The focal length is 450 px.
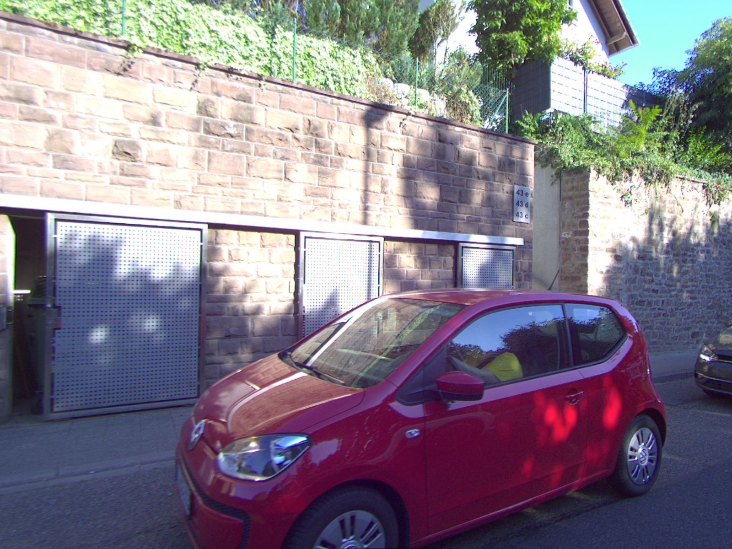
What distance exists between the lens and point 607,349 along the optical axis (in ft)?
10.1

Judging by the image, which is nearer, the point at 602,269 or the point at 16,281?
the point at 16,281

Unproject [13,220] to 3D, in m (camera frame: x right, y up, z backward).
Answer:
(-4.40, 0.65, -5.87)

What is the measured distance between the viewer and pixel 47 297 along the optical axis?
4734 mm

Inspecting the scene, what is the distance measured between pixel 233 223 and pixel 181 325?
131 centimetres

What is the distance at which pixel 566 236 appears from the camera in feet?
29.5

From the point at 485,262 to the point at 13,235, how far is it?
660cm

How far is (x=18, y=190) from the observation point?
461 cm

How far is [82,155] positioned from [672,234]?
1103 centimetres

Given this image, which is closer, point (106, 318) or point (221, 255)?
point (106, 318)

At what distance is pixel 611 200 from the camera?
8.92m

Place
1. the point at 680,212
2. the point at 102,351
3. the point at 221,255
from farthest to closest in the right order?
the point at 680,212 → the point at 221,255 → the point at 102,351

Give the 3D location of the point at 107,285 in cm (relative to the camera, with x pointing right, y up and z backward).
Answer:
(-273, -11, -492)

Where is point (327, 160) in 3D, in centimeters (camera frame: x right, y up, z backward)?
(-51, 149, -616)

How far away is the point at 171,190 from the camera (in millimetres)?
5245

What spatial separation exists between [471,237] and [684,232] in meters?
6.26

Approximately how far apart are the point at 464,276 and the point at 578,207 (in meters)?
3.22

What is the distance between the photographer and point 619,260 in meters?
8.98

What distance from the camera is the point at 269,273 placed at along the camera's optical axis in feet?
19.0

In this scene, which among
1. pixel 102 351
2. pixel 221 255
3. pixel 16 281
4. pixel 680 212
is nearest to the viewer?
pixel 102 351

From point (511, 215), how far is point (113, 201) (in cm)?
589

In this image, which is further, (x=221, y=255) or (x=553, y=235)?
(x=553, y=235)

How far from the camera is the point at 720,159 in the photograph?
37.9 ft
